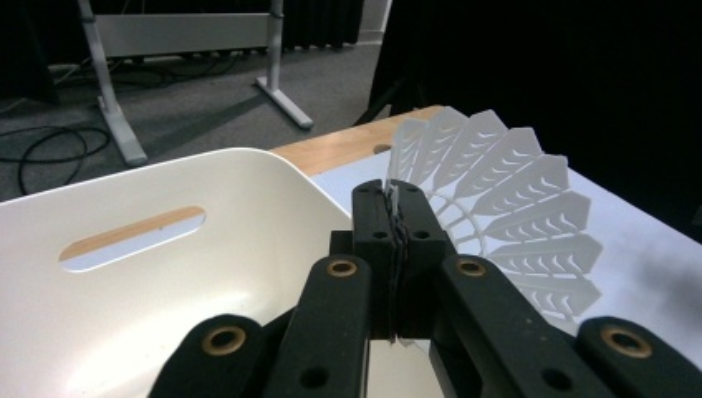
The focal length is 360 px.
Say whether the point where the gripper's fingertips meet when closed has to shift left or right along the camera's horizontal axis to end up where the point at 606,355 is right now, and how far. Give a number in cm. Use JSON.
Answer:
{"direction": "right", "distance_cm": 2.8}

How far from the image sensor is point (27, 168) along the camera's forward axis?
1244 millimetres

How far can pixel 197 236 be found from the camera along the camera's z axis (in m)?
0.255

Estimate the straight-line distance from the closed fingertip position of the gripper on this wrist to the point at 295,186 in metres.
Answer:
0.131

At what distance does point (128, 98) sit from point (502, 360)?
196.9 centimetres

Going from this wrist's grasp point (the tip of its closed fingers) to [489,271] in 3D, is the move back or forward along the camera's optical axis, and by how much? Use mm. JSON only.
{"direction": "back", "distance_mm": 42}

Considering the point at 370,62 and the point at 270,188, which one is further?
the point at 370,62

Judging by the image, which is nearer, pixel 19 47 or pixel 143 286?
pixel 143 286

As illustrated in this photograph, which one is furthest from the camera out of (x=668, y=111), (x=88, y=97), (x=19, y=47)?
(x=88, y=97)

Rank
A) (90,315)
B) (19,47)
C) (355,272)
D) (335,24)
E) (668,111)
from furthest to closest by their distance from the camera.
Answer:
(335,24) → (19,47) → (668,111) → (90,315) → (355,272)

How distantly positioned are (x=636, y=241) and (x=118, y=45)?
5.678 ft

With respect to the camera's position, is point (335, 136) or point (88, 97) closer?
point (335, 136)

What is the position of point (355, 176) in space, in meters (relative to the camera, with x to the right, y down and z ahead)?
(0.005, -0.031, 0.485)

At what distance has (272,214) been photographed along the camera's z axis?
0.264 m

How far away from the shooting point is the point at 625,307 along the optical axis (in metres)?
0.402

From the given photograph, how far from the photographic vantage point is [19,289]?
19.7 centimetres

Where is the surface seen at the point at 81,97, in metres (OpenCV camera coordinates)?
(-1.215, -0.464, 1.610)

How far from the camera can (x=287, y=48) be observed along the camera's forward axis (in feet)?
7.865

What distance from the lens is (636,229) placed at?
0.519m

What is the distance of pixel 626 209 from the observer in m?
0.553

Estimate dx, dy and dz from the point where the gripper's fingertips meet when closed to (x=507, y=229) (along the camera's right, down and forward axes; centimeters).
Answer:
(6.0, 0.6, 4.7)

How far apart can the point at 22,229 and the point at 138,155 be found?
1299 mm

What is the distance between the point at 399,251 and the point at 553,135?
1.116 m

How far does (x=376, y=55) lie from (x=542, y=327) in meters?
2.830

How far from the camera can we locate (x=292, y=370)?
5.0 cm

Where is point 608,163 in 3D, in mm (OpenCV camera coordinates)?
(650, -93, 903)

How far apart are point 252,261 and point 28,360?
0.481 feet
